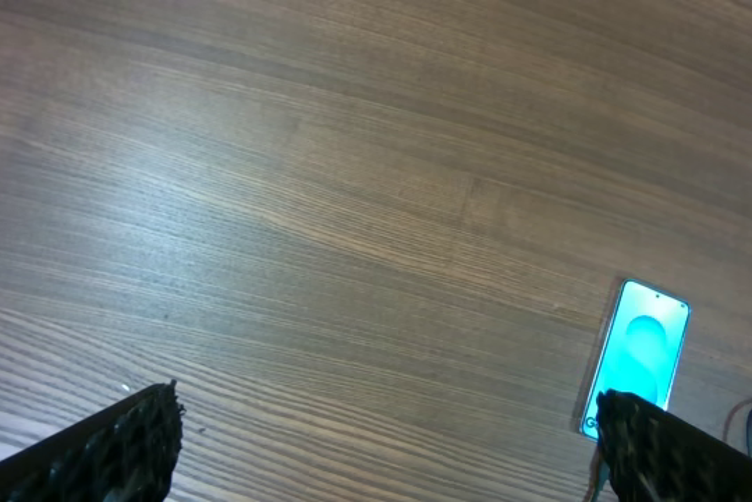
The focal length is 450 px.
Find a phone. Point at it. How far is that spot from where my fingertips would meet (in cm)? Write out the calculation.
Where the fingertips would meet: pixel (394, 412), depth ≈ 9.5 cm
Phone: pixel (651, 315), depth ≈ 41.0 cm
Ahead = object depth - fingertip depth = 41.0 - 9.5 = 31.5 cm
Right of the fingertips ≈ 23.1 cm
Down from the fingertips ≈ 2.4 cm
Distance = sqrt(ahead^2 + right^2 + down^2) = sqrt(31.5^2 + 23.1^2 + 2.4^2) = 39.1 cm
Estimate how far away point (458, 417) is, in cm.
38.0
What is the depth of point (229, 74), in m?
0.397
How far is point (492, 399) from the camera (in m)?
0.386
